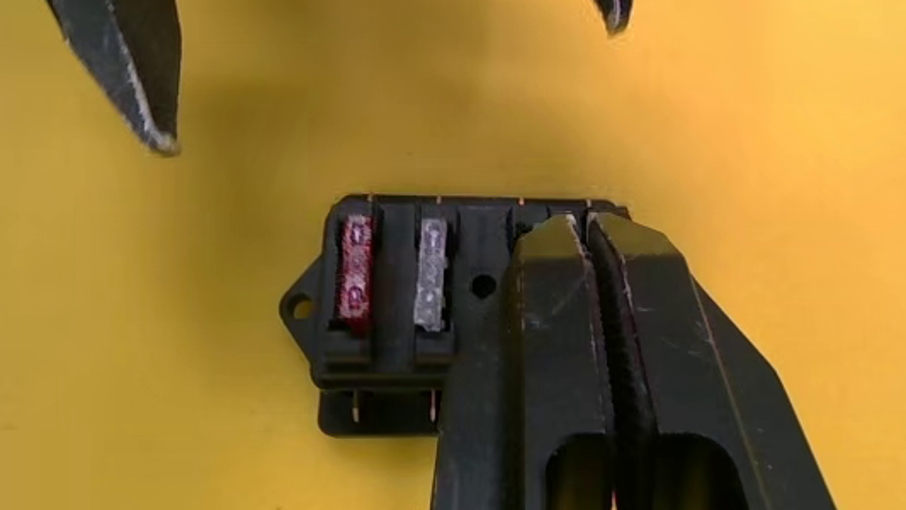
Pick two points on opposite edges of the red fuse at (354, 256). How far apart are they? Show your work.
Real size ~ 2.2 cm
Edges: (351, 330), (357, 214)
Apparent size = sqrt((357 - 351)**2 + (330 - 214)**2) = 116 px
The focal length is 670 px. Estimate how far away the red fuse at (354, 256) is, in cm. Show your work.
Distance = focal length * real size / apparent size = 670 * 2.2 / 116 = 12.7 cm
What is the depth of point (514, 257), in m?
0.080
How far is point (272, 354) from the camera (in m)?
0.135
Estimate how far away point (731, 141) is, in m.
0.167
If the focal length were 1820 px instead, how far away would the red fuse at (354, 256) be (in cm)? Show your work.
Distance = focal length * real size / apparent size = 1820 * 2.2 / 116 = 34.5 cm
